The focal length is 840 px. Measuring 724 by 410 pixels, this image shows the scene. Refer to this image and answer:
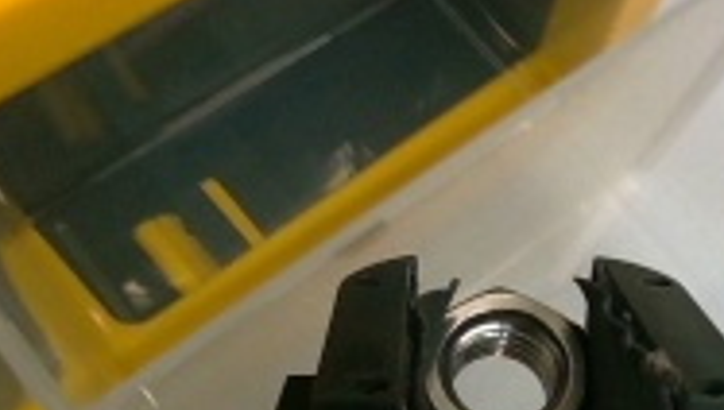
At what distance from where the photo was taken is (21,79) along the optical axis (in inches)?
3.46

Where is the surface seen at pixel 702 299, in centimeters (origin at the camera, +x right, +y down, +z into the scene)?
(8.2, 2.3, 19.4)

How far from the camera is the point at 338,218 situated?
177 millimetres

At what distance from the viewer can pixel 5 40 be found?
0.275 feet

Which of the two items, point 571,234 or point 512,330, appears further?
point 571,234

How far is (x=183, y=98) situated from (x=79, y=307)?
1.96 inches

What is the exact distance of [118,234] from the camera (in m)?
0.177

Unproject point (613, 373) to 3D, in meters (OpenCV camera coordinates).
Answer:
(0.027, 0.018, 0.086)

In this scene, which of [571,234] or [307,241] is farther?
[571,234]

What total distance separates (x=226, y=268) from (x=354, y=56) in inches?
2.30

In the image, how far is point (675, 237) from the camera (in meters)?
0.202

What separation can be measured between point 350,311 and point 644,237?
13.0 centimetres

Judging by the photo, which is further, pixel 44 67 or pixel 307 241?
pixel 307 241

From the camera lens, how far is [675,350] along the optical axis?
7.9cm

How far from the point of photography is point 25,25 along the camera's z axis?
3.32 inches

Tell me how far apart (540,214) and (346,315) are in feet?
0.383

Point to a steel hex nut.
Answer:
(458, 404)

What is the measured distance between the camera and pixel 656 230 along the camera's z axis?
0.203 metres
